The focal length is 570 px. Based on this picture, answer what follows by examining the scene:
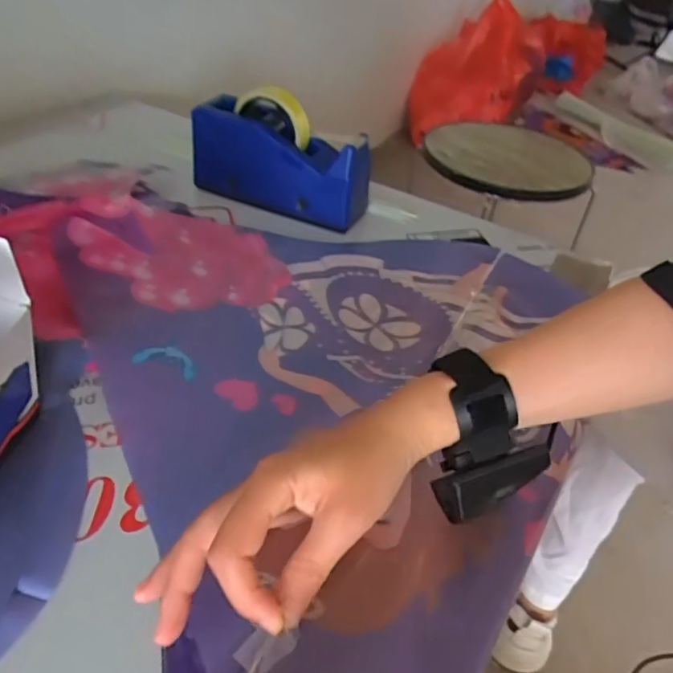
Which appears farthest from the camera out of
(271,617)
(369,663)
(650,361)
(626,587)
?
(626,587)

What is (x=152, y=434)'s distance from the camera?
0.410 meters

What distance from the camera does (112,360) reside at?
0.459 metres

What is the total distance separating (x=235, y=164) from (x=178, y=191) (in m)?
0.088

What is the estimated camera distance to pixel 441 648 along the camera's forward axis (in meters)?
0.308

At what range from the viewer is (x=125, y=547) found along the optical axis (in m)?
0.347

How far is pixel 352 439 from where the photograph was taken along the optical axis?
0.972 ft

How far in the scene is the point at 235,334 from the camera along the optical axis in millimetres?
506

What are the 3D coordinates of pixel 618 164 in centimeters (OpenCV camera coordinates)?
(114.4, -69.8, 230.8)

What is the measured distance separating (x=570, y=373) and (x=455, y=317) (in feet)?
0.730

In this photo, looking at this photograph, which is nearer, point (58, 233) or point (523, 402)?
point (523, 402)

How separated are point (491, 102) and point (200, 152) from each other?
87.11 inches

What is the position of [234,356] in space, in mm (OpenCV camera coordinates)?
(-87, 17, 483)

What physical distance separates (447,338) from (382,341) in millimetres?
61

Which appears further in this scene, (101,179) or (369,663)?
(101,179)

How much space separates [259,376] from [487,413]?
8.32 inches

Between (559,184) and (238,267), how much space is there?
24.68 inches

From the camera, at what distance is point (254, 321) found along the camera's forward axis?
0.523 meters

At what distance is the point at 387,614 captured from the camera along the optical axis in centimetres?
30.7

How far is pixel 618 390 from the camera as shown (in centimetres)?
32.7

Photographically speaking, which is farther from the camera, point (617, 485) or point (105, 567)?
point (617, 485)

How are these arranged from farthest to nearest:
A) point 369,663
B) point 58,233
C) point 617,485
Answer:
1. point 617,485
2. point 58,233
3. point 369,663

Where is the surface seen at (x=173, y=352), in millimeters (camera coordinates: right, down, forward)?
(-137, 14, 478)
